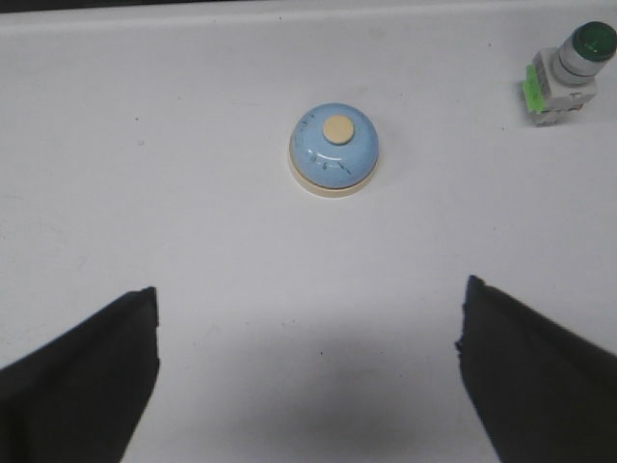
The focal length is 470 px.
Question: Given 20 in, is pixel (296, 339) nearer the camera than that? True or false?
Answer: True.

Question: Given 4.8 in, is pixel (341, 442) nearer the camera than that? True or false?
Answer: False.

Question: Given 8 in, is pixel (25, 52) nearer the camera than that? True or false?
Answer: False.

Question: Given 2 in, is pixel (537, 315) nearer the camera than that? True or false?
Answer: False.

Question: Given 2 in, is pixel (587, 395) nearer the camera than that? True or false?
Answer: False.

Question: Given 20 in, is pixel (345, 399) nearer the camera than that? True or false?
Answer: True.

